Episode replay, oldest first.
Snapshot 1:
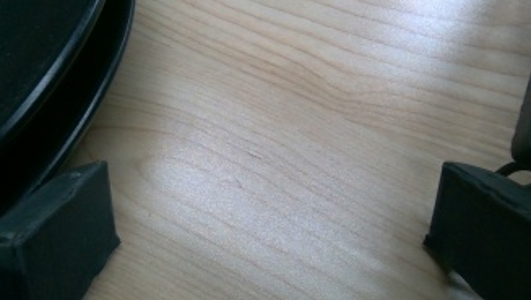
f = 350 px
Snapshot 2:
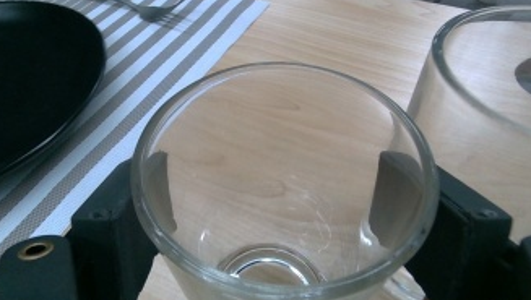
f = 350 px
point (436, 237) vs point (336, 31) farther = point (336, 31)
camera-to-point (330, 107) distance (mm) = 98
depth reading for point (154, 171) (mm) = 79
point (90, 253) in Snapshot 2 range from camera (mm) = 65
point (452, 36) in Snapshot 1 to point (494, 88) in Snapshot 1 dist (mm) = 26
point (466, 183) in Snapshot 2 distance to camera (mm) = 81
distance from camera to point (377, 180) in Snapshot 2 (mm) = 95
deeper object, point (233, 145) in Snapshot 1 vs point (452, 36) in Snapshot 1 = point (452, 36) in Snapshot 1
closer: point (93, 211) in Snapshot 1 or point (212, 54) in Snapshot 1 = point (93, 211) in Snapshot 1
